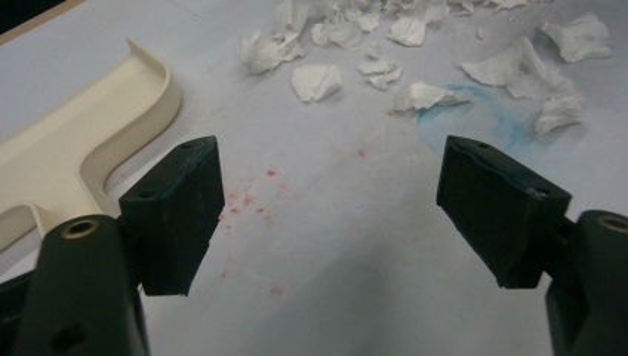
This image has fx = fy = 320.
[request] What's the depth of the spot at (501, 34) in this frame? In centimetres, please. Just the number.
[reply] 18.6
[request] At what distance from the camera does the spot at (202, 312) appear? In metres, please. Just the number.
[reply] 0.128
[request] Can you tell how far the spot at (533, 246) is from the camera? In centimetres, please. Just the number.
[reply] 7.4
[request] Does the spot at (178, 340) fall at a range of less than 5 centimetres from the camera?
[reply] no
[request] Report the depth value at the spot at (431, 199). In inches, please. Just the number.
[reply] 5.4
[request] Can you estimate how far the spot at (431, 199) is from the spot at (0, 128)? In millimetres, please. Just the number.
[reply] 295
